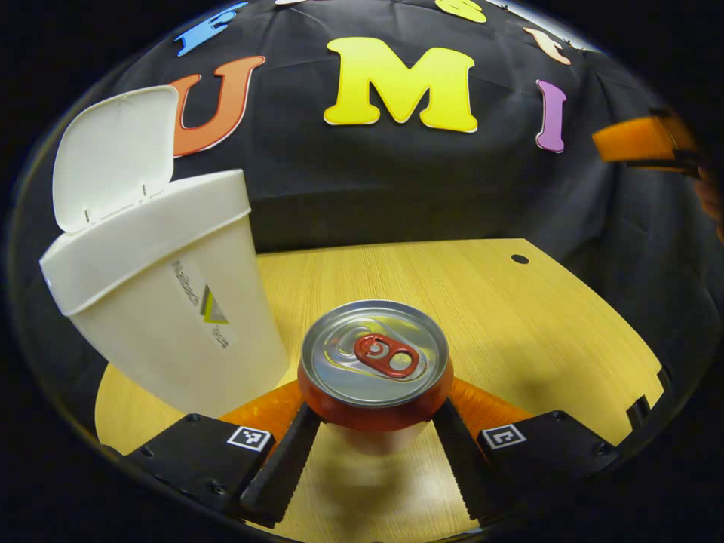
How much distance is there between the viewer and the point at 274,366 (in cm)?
27.6

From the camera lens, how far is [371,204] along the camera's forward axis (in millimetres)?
525

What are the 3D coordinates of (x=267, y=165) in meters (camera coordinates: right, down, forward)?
(-0.200, -0.249, 0.431)

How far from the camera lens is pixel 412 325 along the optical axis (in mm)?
97

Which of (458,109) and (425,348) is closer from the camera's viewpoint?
(425,348)

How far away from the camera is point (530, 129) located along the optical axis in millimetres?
403

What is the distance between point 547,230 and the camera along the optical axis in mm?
593

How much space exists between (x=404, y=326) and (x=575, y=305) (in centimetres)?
53.4

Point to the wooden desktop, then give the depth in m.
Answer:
(503,317), 0.370 m

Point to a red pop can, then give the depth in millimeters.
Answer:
[375, 362], 83 millimeters

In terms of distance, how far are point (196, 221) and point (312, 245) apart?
0.460m

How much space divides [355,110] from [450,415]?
1.730 ft

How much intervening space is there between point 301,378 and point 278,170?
0.479 meters

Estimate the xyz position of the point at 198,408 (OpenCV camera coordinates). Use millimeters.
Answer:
(-159, 144, 152)

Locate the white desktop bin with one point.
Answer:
(164, 302)

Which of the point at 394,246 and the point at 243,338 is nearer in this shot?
the point at 243,338

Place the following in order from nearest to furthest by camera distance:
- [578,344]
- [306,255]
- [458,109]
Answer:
[578,344] < [458,109] < [306,255]

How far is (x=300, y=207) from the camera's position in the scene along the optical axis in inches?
19.85

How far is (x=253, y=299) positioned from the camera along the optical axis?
0.747 feet

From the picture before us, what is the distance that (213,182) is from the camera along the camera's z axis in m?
0.143
